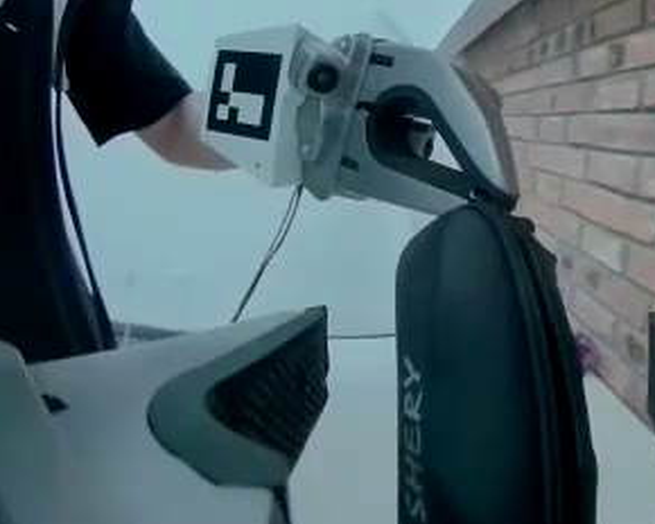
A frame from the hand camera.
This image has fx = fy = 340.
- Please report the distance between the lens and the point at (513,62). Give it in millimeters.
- 624 millimeters
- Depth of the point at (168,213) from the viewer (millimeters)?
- 1571 millimeters
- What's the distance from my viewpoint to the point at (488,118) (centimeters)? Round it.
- 13 centimeters
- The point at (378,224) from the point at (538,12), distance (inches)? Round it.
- 41 inches
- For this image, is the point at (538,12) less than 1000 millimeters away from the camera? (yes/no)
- yes
